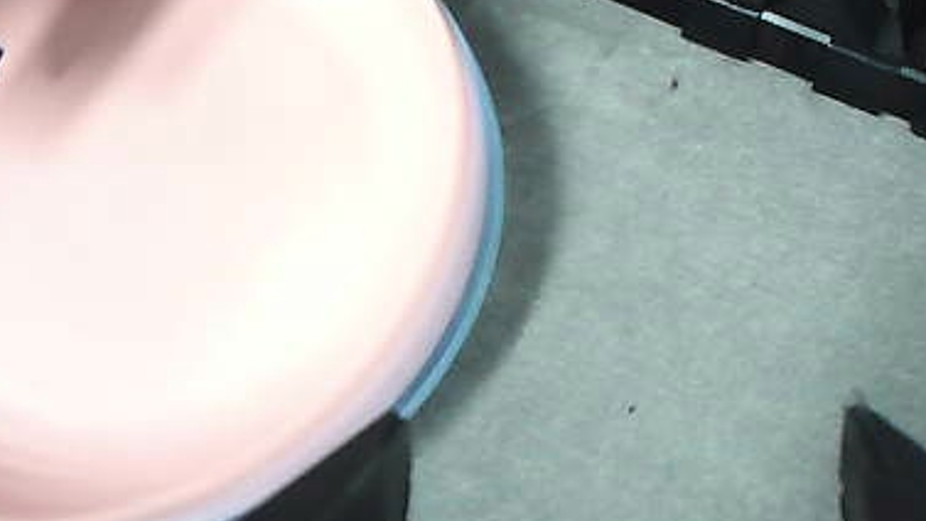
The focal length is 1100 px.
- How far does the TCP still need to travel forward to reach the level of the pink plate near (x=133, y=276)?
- approximately 19.3 cm
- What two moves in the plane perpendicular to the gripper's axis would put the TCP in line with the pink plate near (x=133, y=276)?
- 14.4 cm to the left, then 7.3 cm down
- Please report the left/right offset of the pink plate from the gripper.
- 14.4 cm to the left
